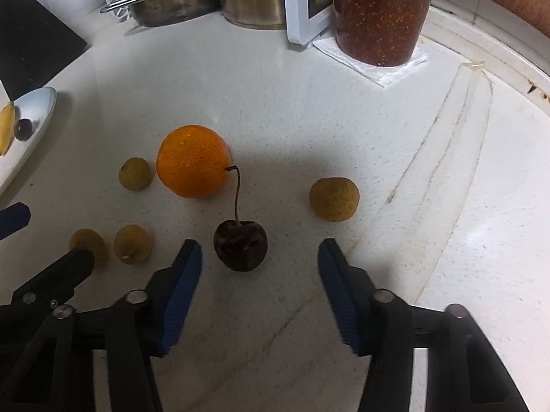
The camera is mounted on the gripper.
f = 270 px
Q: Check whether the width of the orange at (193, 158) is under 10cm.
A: yes
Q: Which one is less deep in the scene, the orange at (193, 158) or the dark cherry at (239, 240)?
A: the dark cherry
